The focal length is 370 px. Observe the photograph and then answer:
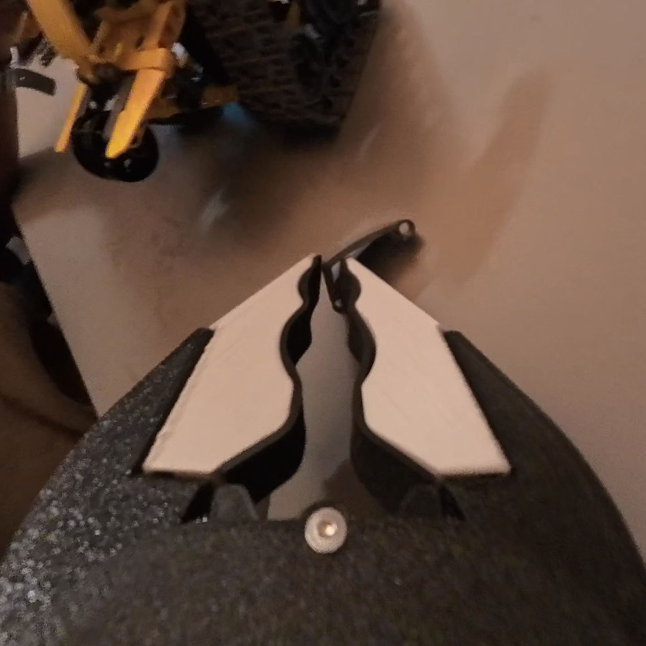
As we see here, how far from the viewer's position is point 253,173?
0.678 ft

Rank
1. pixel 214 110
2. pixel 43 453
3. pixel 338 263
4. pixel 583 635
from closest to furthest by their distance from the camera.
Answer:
pixel 583 635 < pixel 338 263 < pixel 43 453 < pixel 214 110

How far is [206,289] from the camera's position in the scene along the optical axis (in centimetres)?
20.6

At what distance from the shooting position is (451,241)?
0.143 meters

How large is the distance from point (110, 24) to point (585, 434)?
0.801 ft

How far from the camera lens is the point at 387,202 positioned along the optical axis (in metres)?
0.161

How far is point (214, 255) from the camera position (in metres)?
0.209

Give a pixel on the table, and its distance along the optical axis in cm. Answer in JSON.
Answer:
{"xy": [561, 93], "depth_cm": 13.2}

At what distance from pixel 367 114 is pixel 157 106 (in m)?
0.099

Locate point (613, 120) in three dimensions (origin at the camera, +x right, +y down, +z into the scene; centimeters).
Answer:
(10.3, -7.2, 12.2)

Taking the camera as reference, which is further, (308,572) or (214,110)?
(214,110)

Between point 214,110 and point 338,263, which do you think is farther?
point 214,110

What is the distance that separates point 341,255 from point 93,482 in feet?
0.363

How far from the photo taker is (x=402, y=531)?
0.178 feet

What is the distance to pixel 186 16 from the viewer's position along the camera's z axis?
15.2 centimetres

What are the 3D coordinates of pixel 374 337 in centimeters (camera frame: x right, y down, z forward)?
(1.3, 0.3, 9.5)

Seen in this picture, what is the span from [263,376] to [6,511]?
0.196m

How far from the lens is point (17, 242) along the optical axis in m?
0.401
